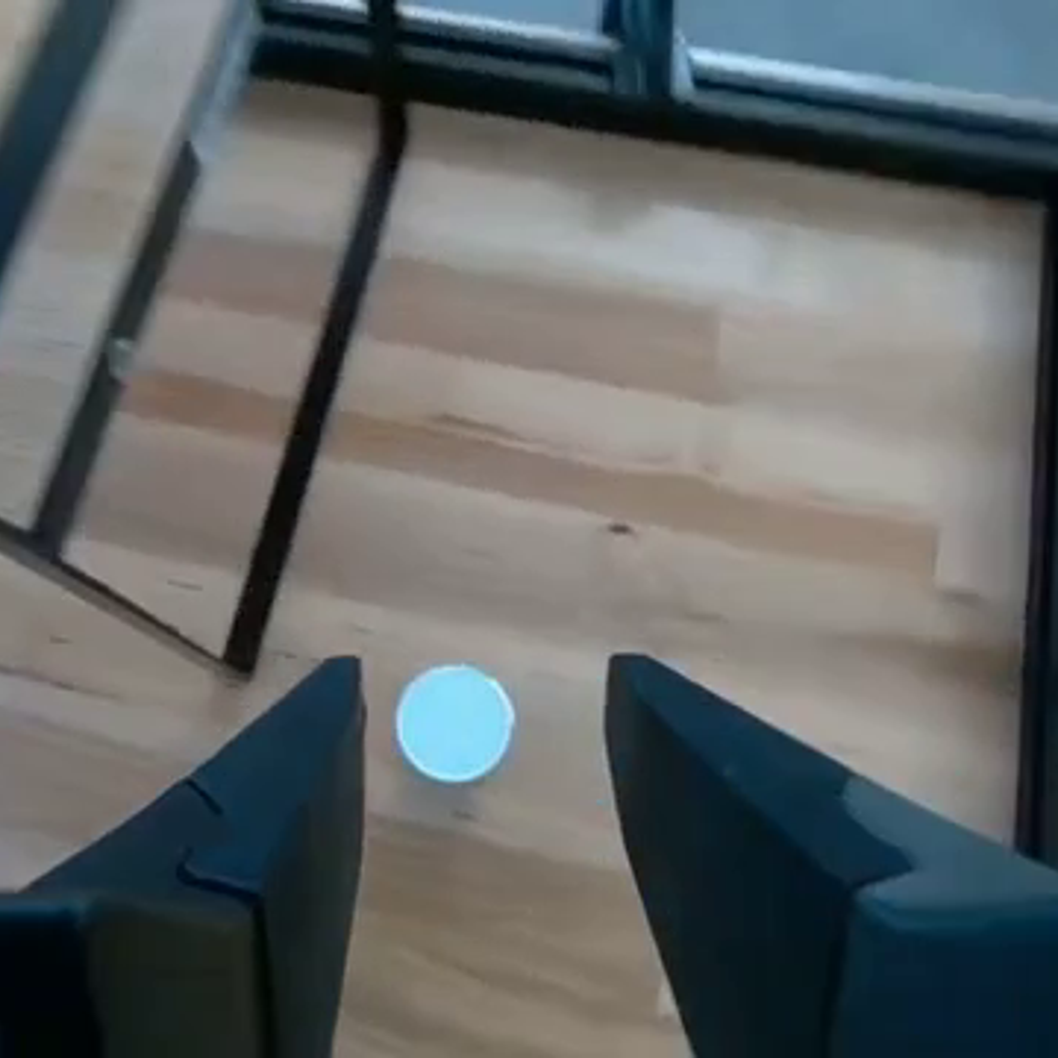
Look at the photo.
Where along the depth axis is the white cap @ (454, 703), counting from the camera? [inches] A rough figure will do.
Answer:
roughly 9 inches
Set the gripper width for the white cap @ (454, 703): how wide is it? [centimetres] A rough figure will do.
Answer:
roughly 3 centimetres
